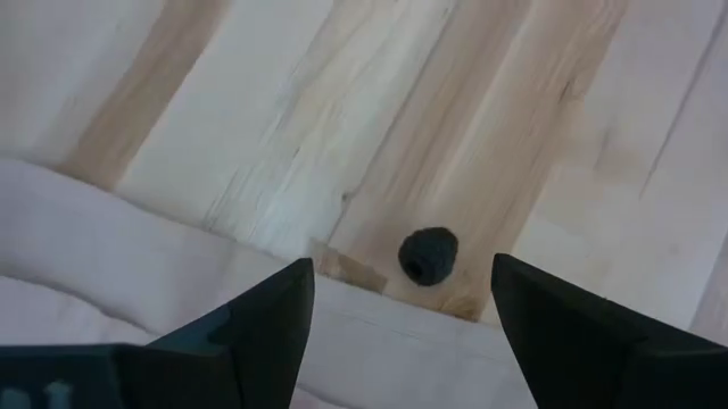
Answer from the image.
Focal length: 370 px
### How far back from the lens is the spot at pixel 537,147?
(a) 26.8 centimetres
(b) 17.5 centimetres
(b) 17.5 centimetres

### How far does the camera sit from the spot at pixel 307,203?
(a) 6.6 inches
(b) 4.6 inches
(a) 6.6 inches

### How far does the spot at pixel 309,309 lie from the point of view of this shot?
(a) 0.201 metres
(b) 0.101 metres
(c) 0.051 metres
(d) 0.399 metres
(b) 0.101 metres

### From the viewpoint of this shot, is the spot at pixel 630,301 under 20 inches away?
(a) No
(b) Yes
(b) Yes

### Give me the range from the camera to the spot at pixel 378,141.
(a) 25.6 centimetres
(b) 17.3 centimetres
(b) 17.3 centimetres

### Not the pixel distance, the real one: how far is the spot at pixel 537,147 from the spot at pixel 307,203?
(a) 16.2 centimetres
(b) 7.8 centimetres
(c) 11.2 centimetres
(c) 11.2 centimetres

